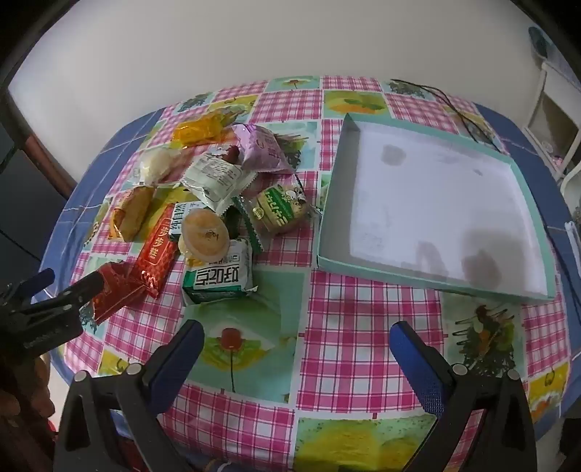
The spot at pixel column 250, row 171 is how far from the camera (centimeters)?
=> About 22.9 cm.
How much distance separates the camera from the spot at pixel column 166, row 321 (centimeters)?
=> Estimated at 19.1 cm.
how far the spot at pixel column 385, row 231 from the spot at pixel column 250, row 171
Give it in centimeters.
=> Around 15.5 cm.
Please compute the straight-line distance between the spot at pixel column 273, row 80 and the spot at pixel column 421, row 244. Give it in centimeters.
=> Best guess: 47.1 cm.
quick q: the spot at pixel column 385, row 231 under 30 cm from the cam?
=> yes
